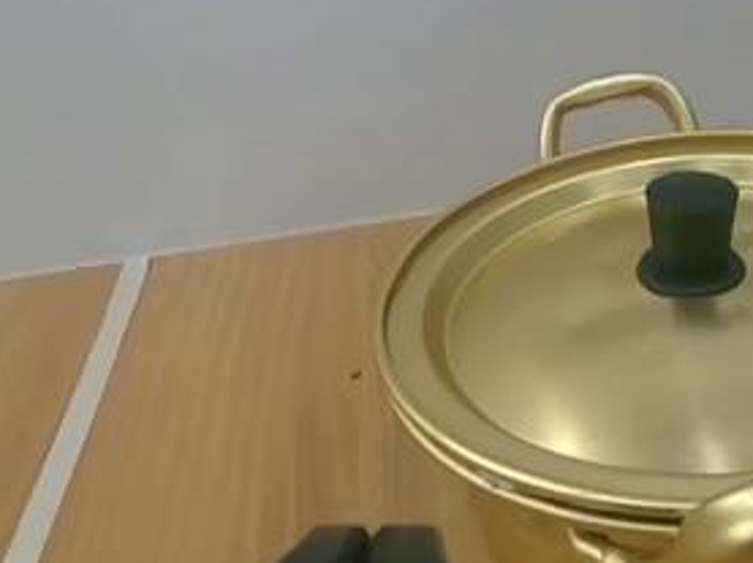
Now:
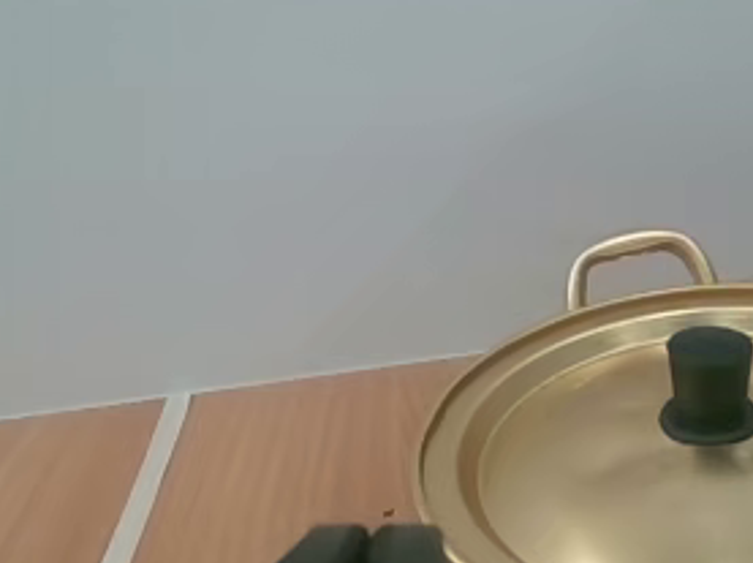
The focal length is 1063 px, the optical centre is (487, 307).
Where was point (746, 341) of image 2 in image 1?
[730, 187]
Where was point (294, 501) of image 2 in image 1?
[258, 365]
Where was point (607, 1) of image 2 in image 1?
out of view
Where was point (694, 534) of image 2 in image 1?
[673, 390]
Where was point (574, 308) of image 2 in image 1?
[547, 158]
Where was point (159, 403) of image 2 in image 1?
[115, 267]
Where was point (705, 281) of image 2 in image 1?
[686, 128]
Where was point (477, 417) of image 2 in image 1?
[443, 272]
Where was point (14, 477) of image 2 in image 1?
out of view
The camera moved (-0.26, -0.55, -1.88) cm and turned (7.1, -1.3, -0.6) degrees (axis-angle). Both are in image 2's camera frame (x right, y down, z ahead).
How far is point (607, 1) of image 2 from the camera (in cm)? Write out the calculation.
Same point in image 1: out of view, so can't triangulate
Estimated depth ≈ 43.5 cm
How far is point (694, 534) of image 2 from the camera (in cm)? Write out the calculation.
Same point in image 1: (673, 390)
Lens distortion: small
With the camera's turn undone = (673, 390) rotated by (-7.1, 1.3, 0.6) degrees = (700, 527)
Parallax in y = 527 − 534 = -7 px, too small to triangulate
Estimated depth ≈ 25.3 cm
